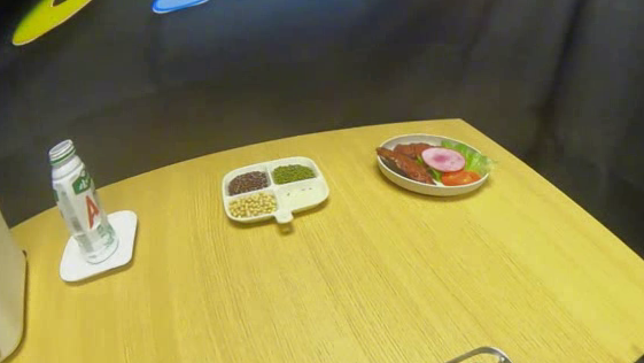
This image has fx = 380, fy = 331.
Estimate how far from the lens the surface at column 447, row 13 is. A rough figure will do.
0.79 meters from the camera.

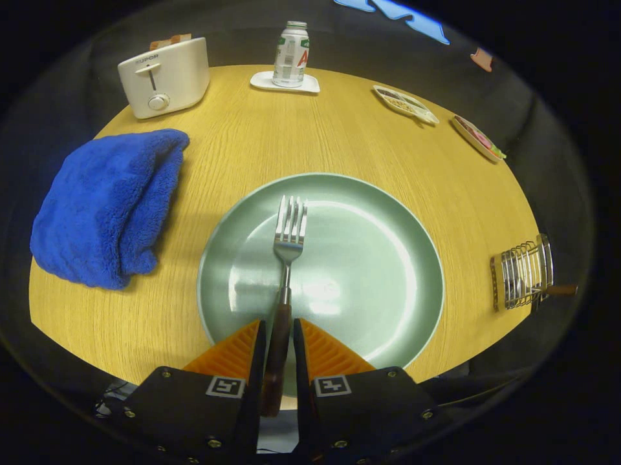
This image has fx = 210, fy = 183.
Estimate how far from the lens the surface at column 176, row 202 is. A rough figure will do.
0.17 meters from the camera.

